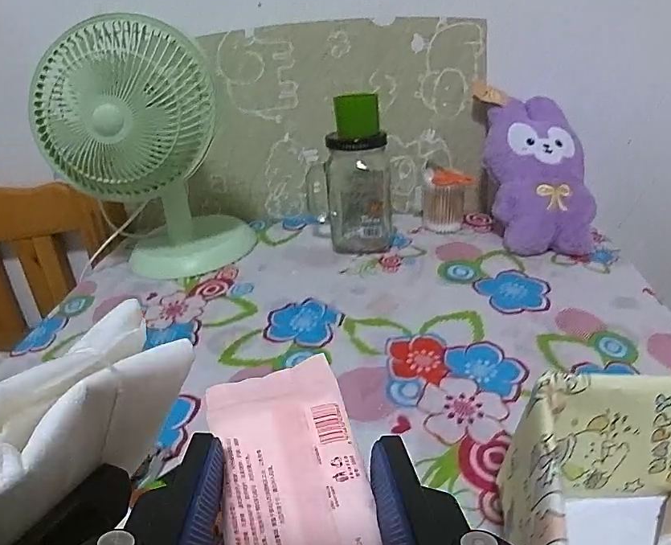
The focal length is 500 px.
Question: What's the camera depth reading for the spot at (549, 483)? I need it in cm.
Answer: 16.8 cm

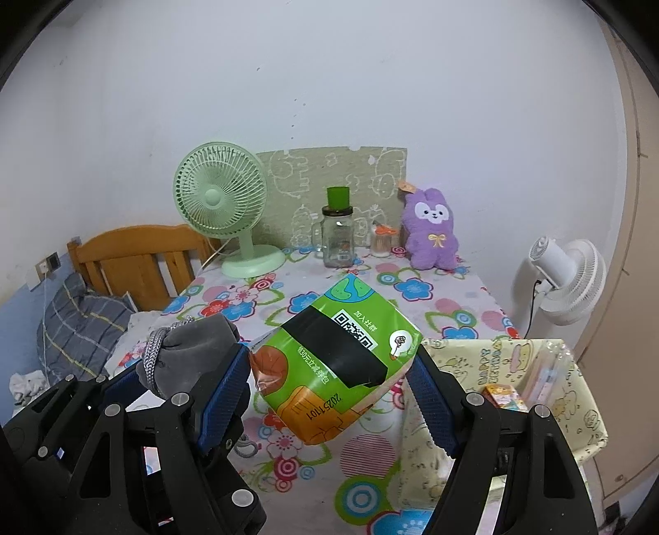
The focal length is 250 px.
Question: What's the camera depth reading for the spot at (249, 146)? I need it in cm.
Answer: 60.5 cm

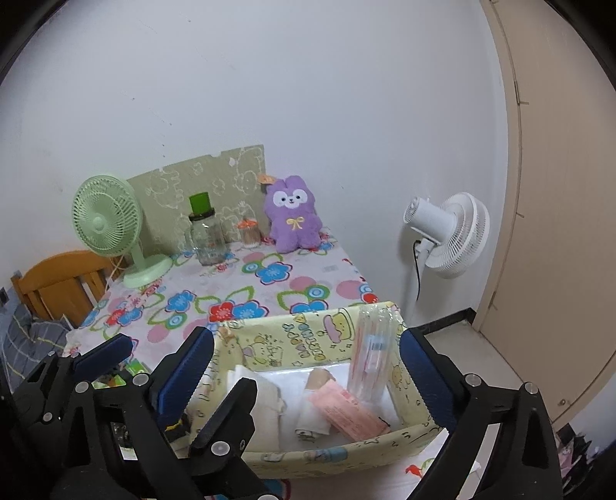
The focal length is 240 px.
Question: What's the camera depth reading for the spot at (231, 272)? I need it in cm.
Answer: 55.2 cm

